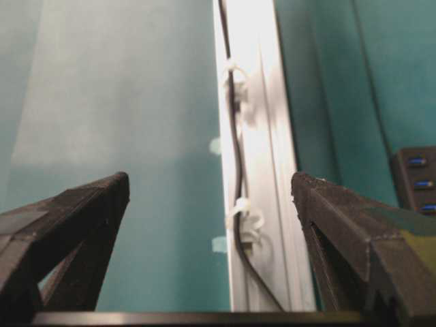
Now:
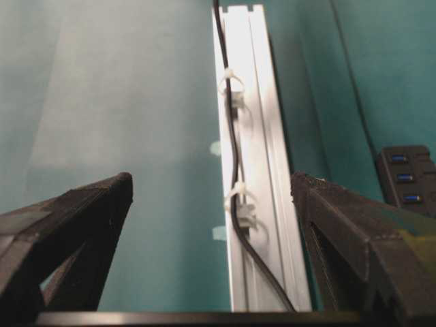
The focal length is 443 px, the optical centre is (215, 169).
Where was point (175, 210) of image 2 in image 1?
[171, 217]
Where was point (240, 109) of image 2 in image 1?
[243, 102]
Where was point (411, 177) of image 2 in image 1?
[429, 183]
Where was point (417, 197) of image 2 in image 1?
[435, 207]
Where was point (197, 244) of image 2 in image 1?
[196, 257]
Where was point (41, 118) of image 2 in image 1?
[23, 111]
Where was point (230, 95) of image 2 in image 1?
[233, 88]
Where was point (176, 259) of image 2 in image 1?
[173, 274]
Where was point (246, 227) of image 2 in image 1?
[249, 243]
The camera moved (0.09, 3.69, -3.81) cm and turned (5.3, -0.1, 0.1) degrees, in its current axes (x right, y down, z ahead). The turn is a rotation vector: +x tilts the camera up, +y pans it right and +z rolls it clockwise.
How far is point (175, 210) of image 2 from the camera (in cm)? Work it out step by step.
Same point in image 1: (171, 217)
Lens distortion: small
With the camera's turn undone = (171, 217) rotated by (-5.3, 0.1, -0.1) degrees = (171, 259)
Disparity in y = 259 - 210 = 49 px
Pixels from centre = 259 - 169 = 90 px
Depth = (focal length * move down - pixels from centre * move ahead) / disparity = (443 * 3.69 - 90 * (-3.81)) / 49 = (1634.67 - (-342.9)) / 49 = 1977.57 / 49 = 40.4 cm
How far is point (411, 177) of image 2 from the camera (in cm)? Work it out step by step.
Same point in image 1: (429, 183)
Lens distortion: small
With the camera's turn undone = (429, 183) rotated by (-5.3, 0.1, -0.1) degrees = (432, 224)
Disparity in y = 224 - 177 = 47 px
Pixels from centre = 224 - 169 = 55 px
Depth = (focal length * move down - pixels from centre * move ahead) / disparity = (443 * 3.69 - 55 * (-3.81)) / 47 = (1634.67 - (-209.55)) / 47 = 1844.22 / 47 = 39.2 cm
